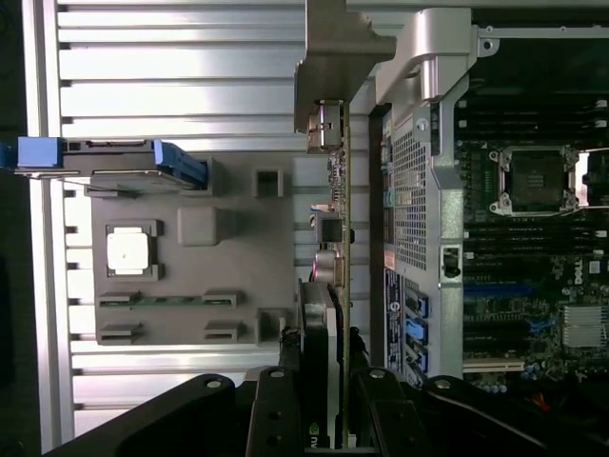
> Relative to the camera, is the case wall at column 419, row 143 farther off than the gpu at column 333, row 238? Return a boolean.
True
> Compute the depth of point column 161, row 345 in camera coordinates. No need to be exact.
Somewhere near 16 inches.
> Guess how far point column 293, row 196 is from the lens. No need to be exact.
It's about 16 inches away.
